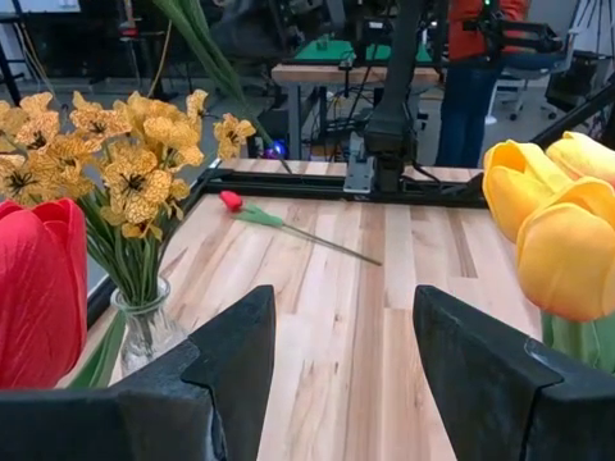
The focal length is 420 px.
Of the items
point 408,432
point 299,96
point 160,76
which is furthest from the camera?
point 160,76

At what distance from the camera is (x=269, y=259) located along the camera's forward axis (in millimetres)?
636

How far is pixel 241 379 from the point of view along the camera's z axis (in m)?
0.07

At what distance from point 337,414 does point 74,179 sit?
32.3 cm

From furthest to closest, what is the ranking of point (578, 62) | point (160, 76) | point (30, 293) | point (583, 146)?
point (160, 76) > point (578, 62) > point (583, 146) > point (30, 293)

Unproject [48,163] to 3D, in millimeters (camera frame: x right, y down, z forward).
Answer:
(-133, -34, 211)

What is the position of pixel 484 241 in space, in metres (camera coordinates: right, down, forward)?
(0.287, 0.018, 0.670)

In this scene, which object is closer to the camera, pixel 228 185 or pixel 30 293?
pixel 30 293

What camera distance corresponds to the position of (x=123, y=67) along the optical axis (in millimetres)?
4790

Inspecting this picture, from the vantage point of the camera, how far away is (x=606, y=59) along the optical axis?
364.6cm

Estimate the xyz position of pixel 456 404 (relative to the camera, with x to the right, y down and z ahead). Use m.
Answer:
(0.030, 0.034, 0.082)

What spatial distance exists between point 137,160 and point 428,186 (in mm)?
679

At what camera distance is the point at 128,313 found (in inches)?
13.51

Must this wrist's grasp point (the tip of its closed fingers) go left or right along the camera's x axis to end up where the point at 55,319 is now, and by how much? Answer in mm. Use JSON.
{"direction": "left", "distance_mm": 64}

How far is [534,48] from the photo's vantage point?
1838 mm

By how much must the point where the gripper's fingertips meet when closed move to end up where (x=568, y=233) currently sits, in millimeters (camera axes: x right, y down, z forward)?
(56, -19, -5)

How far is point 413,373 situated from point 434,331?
1.285 ft

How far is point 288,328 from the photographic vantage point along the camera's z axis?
51.1 cm

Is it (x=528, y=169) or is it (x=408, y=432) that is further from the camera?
(x=408, y=432)

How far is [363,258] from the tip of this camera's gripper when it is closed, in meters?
0.53

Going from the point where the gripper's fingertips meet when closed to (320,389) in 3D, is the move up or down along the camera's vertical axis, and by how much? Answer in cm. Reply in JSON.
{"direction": "down", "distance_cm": 14.7}

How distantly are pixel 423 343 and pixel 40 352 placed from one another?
8.5 cm

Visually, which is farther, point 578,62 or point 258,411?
point 578,62

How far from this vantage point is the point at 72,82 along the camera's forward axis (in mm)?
4888

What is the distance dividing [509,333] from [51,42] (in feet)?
19.11

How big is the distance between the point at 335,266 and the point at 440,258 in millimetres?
162

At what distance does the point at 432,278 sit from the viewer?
0.59m
